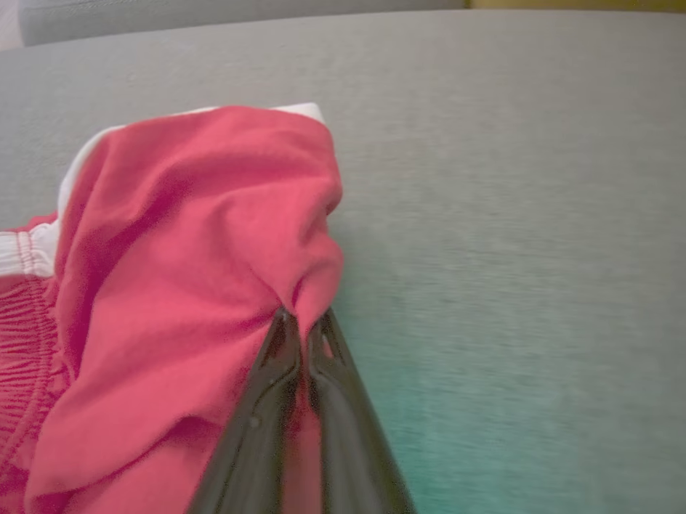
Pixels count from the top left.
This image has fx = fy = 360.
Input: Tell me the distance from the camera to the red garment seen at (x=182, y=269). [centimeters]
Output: 10.2 centimeters
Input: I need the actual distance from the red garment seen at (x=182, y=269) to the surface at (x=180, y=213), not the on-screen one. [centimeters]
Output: 1.8 centimeters
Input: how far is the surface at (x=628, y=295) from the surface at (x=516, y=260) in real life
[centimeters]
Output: 4.4 centimeters
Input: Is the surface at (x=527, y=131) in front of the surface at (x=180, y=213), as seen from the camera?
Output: nope
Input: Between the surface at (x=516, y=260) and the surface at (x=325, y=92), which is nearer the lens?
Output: the surface at (x=516, y=260)
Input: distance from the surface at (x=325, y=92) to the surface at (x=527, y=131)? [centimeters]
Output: 11.1 centimeters
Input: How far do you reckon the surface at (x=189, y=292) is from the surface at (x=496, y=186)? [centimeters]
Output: 14.7 centimeters
